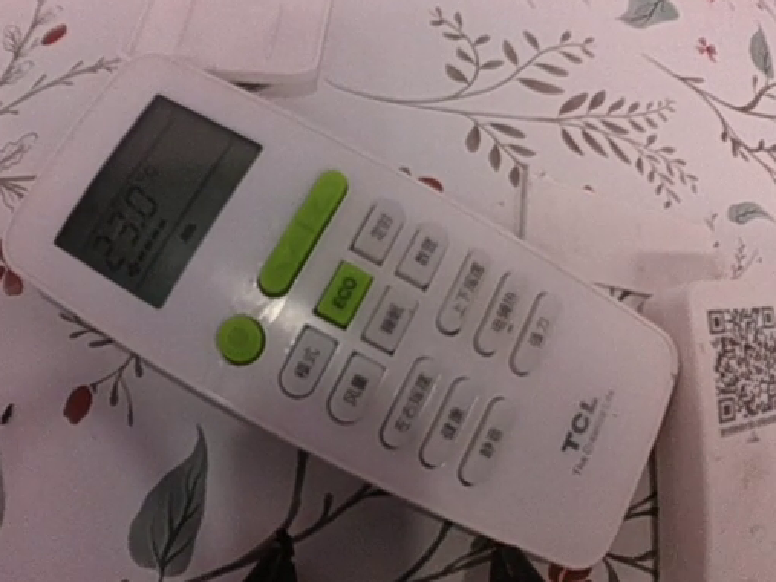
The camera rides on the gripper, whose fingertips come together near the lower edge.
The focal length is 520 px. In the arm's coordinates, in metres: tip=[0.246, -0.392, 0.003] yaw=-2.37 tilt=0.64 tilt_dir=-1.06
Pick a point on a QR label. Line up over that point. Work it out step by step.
QR label: at (749, 376)
Where the gripper would land: (388, 561)
Offset right in the picture ≈ 0.080 m
Offset up in the picture ≈ 0.036 m
Picture right, in the arm's axes = (cos(yaw), sin(yaw)) = (cos(-2.37), sin(-2.37)) = (-0.717, -0.697)
Picture up, in the arm's axes = (-sin(yaw), cos(yaw)) = (0.697, -0.717)
Move = offset right × picture right + offset up × picture up = 0.080 × (-0.717, -0.697) + 0.036 × (0.697, -0.717) = (-0.032, -0.082) m
Goal = tip + move = (0.246, -0.392) + (-0.032, -0.082) = (0.214, -0.474) m
Distance to move = √((-0.032)² + (-0.082)²) = 0.088 m
Lined up to begin with (within 0.02 m)? 0.088 ≥ 0.02, so no
